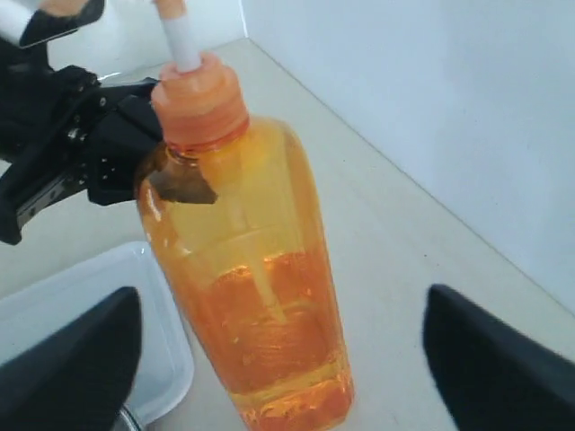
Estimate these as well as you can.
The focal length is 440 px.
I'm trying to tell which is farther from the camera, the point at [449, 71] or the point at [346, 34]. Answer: point at [346, 34]
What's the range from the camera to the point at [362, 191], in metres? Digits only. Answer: 0.471
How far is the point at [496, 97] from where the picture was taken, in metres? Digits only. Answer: 0.318
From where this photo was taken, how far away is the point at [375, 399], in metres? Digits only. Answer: 0.299
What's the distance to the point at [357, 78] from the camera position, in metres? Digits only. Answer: 0.512
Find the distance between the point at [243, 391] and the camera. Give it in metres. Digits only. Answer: 0.235
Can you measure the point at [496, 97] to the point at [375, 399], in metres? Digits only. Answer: 0.226
